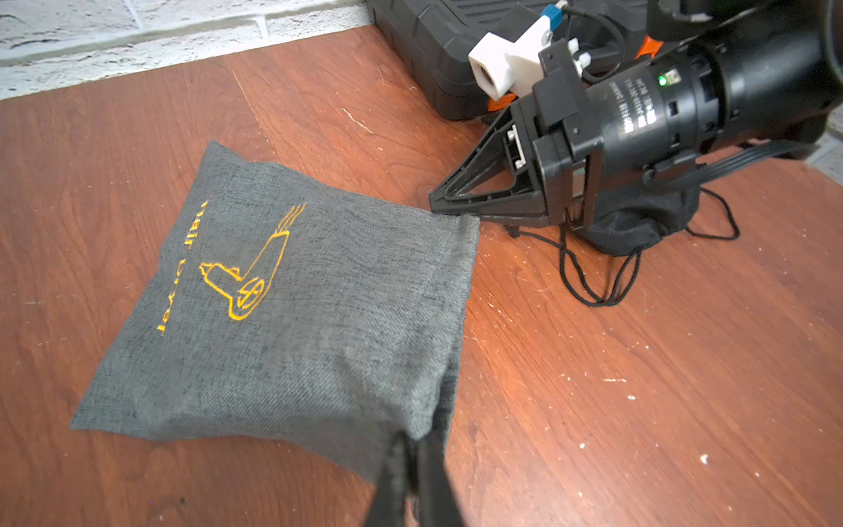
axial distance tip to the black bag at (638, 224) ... 18.9 centimeters
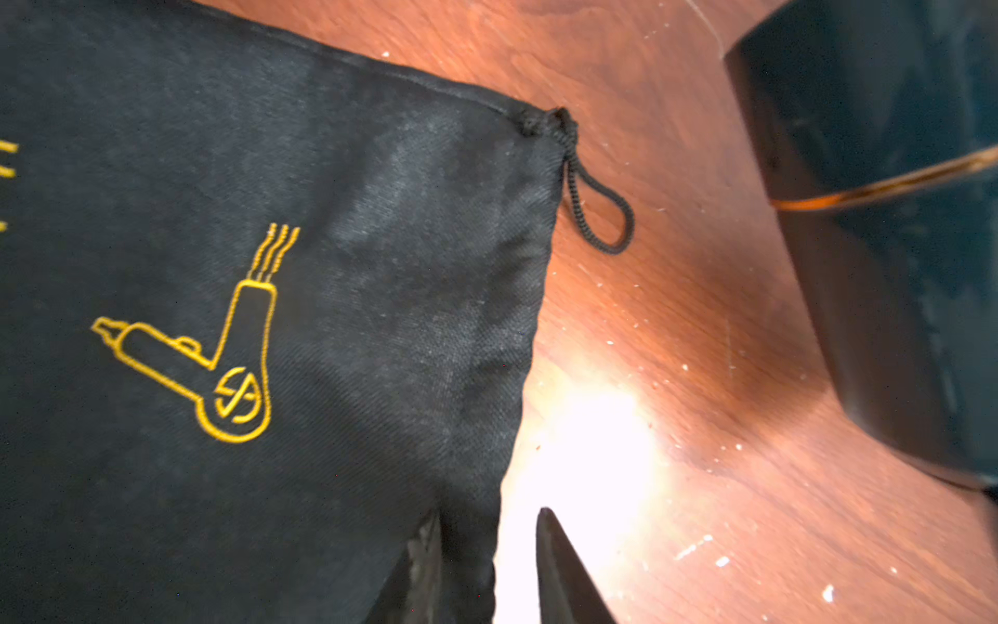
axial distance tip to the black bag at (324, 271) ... 4.4 centimeters
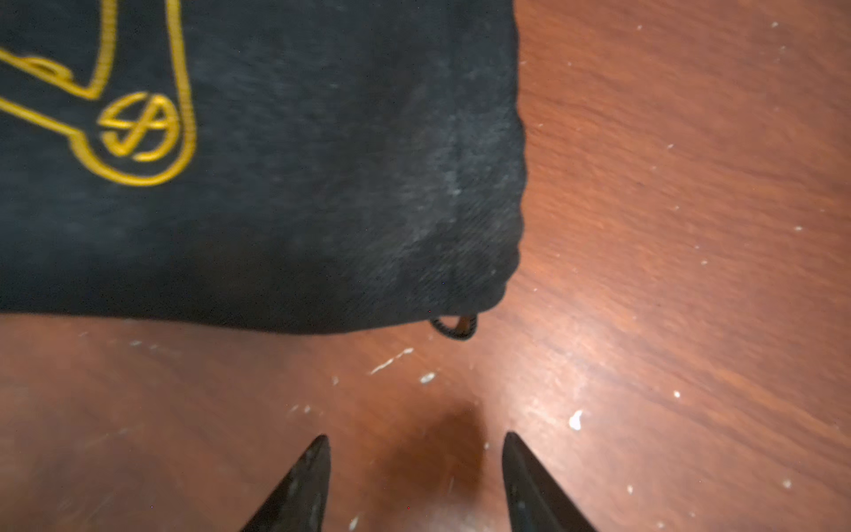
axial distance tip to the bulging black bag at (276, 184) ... 5.1 centimeters
